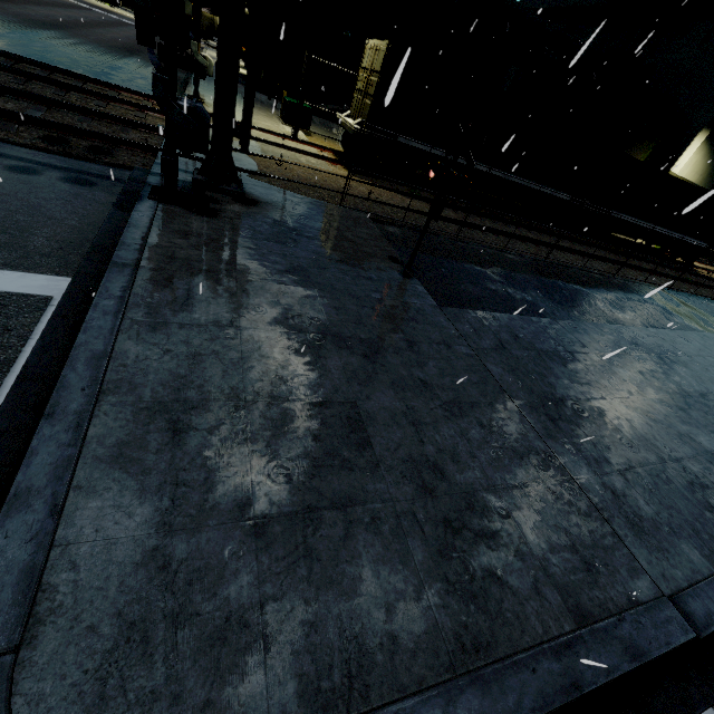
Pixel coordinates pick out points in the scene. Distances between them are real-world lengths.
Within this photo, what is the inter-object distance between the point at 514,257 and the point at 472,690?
12.5 metres

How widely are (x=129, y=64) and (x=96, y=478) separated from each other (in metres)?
25.3

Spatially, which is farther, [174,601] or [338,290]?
[338,290]

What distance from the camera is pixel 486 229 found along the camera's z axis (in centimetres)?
1307

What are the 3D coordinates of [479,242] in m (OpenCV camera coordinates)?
(4.15, -3.88, 12.12)

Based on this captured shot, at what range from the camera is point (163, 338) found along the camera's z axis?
3984mm

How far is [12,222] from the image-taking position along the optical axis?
5.20 meters

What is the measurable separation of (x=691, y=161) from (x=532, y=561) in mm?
39955

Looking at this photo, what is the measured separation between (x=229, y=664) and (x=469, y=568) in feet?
6.38

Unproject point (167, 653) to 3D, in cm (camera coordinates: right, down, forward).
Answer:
(-110, 172, 207)

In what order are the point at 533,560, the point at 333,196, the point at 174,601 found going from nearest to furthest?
1. the point at 174,601
2. the point at 533,560
3. the point at 333,196

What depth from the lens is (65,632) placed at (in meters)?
2.01

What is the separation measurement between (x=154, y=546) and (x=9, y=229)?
17.6ft

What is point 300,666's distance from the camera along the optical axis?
2207mm

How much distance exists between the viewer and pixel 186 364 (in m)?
3.80

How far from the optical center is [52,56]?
1459 cm

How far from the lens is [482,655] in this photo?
256 centimetres

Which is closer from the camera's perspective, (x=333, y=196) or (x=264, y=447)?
(x=264, y=447)

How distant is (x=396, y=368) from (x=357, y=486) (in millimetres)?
1998

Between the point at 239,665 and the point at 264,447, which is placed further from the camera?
the point at 264,447

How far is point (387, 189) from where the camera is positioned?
43.2 ft

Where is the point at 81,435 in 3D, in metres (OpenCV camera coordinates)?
(-2.20, 0.63, 2.85)

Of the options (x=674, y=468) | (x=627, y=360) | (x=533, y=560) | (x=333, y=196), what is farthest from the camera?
(x=333, y=196)
